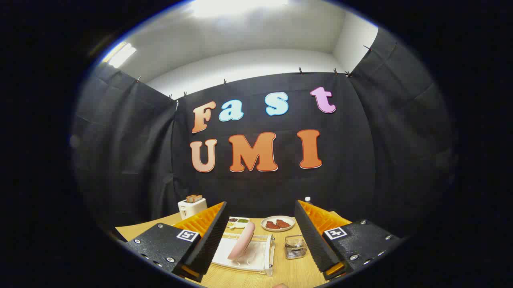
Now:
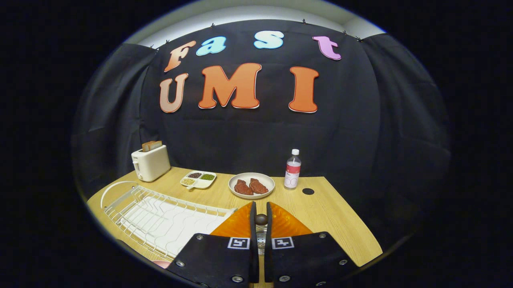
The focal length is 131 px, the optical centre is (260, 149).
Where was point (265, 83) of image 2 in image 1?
[279, 149]
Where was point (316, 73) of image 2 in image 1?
[318, 133]
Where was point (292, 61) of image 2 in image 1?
[298, 125]
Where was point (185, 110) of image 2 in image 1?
[218, 171]
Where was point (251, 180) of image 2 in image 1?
[277, 220]
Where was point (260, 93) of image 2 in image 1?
[277, 157]
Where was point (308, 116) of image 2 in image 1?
[315, 170]
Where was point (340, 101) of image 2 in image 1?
[338, 152]
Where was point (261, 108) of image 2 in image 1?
[279, 169]
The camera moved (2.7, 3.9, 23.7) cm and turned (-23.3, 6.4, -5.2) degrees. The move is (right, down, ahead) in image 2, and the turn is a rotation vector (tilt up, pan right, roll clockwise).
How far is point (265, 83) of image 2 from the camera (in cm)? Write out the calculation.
Match in image 1: (279, 149)
Lens distortion: too large to triangulate
Depth ≈ 59.7 cm
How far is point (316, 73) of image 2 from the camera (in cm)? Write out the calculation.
Match in image 1: (318, 133)
Lens distortion: too large to triangulate
Depth ≈ 55.8 cm
